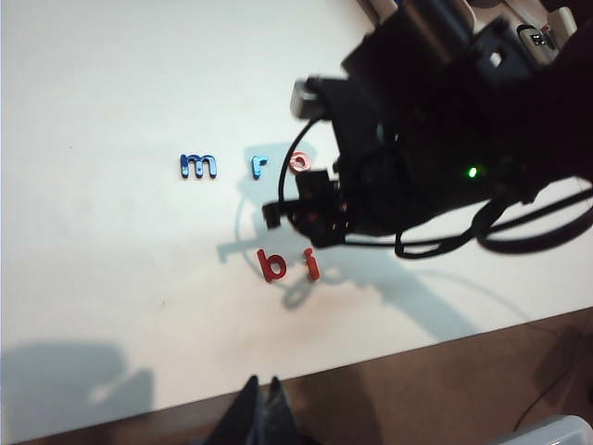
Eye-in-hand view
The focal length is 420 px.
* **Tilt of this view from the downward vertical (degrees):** 28°
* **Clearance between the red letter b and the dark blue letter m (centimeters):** 8.6 cm
